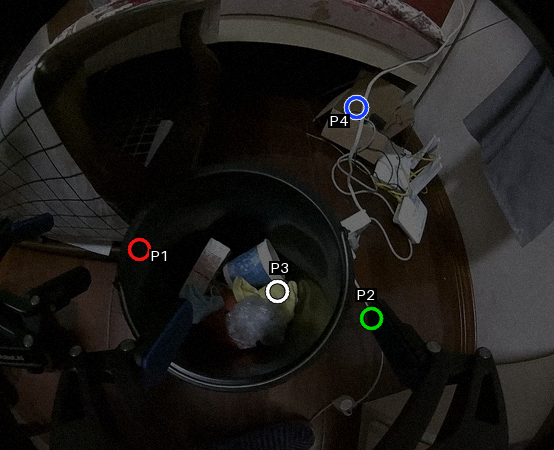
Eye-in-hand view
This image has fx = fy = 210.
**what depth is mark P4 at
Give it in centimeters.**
67.1

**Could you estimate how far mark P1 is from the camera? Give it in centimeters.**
19.9

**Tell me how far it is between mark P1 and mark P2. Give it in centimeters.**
22.9

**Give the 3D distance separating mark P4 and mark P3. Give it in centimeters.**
75.1

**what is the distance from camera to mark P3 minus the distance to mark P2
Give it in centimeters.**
22.5

